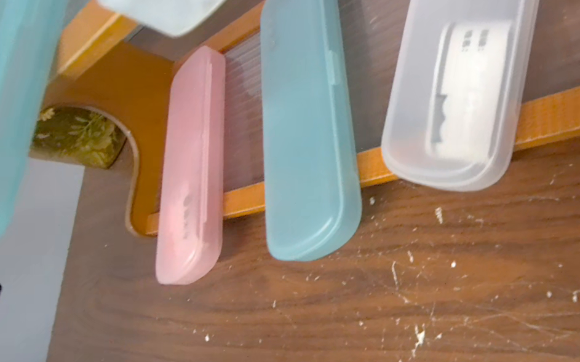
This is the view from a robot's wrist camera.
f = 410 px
Where along the depth axis is pixel column 242, row 342, counting from the camera? Answer in mm.
Answer: approx. 369 millimetres
Camera-to-pixel column 438, row 132 range? Answer in mm.
Answer: approx. 195 millimetres
Which is closest to the camera between pixel column 516, row 32 and pixel column 105, row 132?
Answer: pixel column 516, row 32
How far apart are pixel column 341, row 196 and pixel column 242, row 342 in real space, point to point? Answer in mm.
Answer: approx. 178 millimetres
what depth is pixel column 341, row 196 at
Answer in mm.
Answer: approx. 249 millimetres
